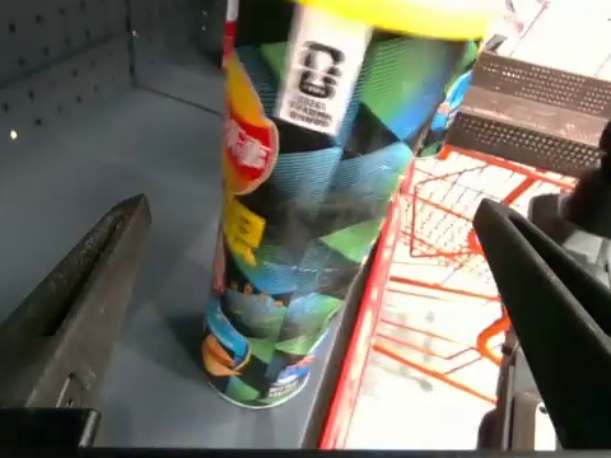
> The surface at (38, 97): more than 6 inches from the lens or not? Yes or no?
Yes
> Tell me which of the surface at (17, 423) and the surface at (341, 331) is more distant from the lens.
The surface at (341, 331)
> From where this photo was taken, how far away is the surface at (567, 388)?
3.4 inches
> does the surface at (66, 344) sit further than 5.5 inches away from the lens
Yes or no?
No
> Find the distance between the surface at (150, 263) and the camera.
10.4 inches
